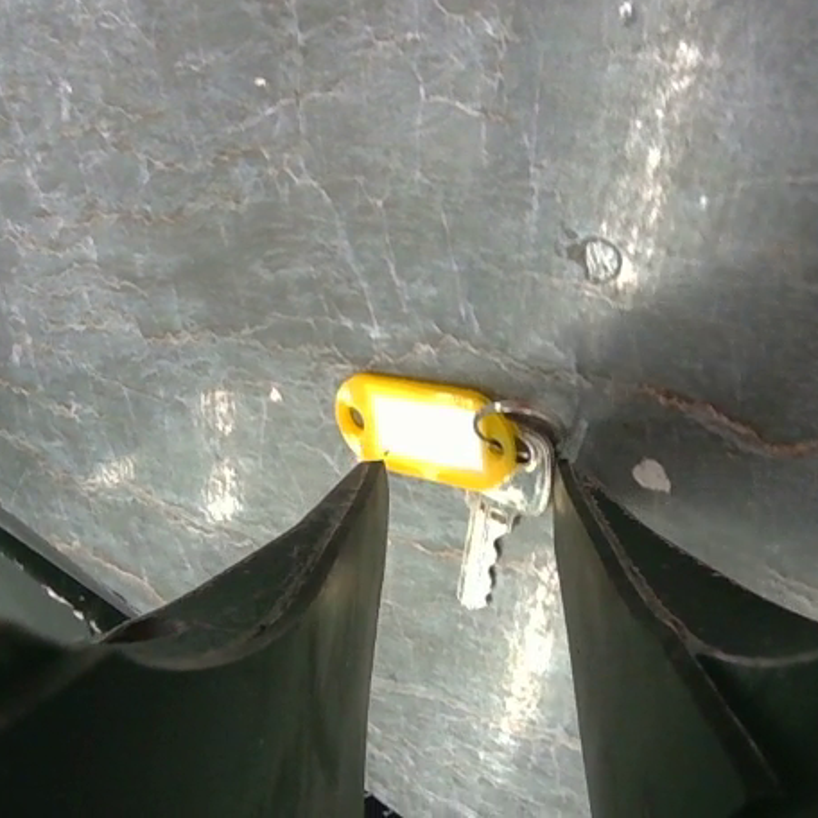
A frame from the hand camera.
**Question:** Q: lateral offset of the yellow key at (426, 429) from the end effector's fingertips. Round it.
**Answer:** 1cm left

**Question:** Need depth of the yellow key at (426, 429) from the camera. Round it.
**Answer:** 16cm

